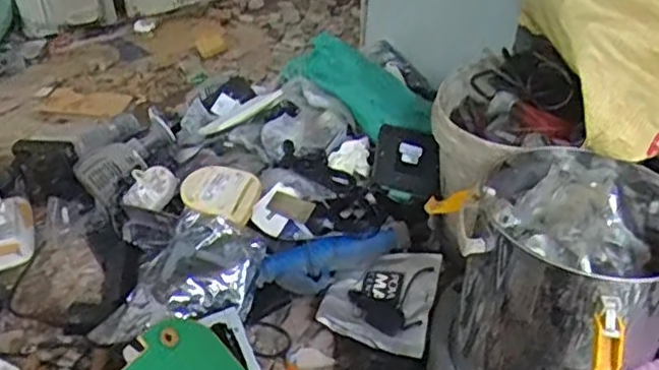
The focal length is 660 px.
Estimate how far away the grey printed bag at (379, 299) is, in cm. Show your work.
Edge pixels: (319, 304), (433, 304)
Actual span ~ 20.0 cm
Span in pixels = 433 - 319 = 114 px
Depth = focal length * actual span / span in pixels = 660 * 20.0 / 114 = 115.8 cm
